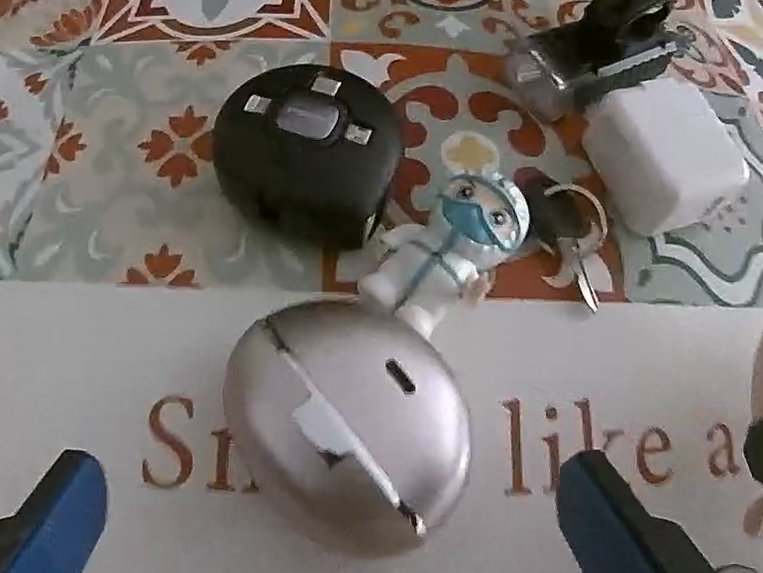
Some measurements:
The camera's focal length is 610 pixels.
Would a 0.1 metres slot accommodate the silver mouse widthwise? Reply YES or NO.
YES
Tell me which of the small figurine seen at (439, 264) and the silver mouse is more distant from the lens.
It would be the small figurine.
